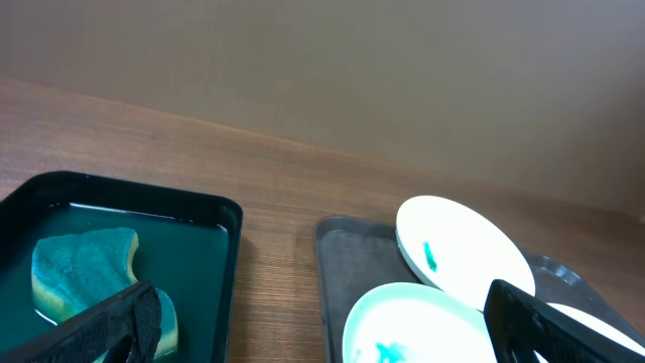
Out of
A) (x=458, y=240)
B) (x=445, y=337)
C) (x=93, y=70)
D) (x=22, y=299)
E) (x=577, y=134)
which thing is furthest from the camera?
(x=577, y=134)

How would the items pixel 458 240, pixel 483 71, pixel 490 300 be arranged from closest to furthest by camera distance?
pixel 490 300
pixel 458 240
pixel 483 71

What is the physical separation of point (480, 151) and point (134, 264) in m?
0.644

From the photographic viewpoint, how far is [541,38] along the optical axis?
1.834 ft

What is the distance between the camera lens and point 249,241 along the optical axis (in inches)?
14.01

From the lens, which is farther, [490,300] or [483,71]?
[483,71]

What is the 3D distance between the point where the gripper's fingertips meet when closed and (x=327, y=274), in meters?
0.258

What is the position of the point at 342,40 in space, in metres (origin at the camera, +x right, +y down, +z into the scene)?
(0.031, -0.229, 0.528)

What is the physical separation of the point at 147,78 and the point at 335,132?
0.329m

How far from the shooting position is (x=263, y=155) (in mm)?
532

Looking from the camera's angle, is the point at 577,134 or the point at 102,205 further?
the point at 577,134

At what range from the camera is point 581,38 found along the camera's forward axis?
567 mm

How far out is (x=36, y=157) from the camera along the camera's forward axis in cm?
36.8

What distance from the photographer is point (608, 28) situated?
0.562m

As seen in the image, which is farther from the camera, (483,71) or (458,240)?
(483,71)

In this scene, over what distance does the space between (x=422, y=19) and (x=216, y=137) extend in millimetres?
385

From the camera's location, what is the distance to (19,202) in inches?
10.64

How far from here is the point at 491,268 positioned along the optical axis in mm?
429

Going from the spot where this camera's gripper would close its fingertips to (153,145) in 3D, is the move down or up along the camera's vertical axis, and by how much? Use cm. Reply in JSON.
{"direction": "up", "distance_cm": 8.6}

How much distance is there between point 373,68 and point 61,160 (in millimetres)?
462

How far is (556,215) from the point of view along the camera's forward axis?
69.5 centimetres

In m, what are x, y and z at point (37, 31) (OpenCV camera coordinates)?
(-0.417, -0.221, 0.474)

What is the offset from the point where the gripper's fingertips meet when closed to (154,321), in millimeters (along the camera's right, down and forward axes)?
(-47, 6, -2)

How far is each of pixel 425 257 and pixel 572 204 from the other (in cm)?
62.5

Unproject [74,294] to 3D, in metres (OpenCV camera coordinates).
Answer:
(-0.163, 0.074, 0.212)

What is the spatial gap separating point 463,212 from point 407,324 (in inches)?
8.74

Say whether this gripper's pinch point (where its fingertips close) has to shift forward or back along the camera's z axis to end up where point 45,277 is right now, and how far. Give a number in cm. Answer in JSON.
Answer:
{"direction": "forward", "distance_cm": 12.1}
